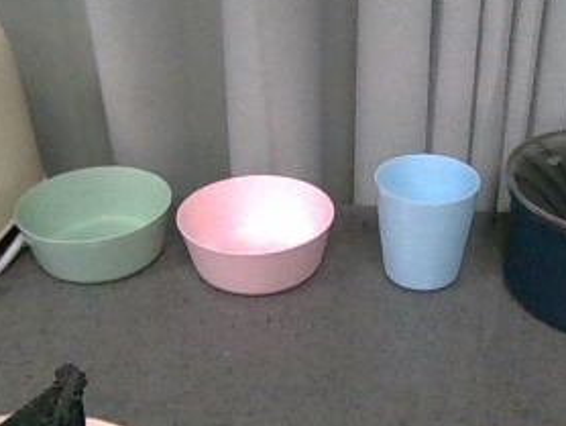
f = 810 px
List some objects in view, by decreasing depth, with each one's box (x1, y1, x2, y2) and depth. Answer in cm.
green bowl: [14, 165, 173, 283], 65.6 cm
pink bowl: [177, 175, 334, 296], 64.5 cm
light blue cup: [375, 153, 480, 291], 61.9 cm

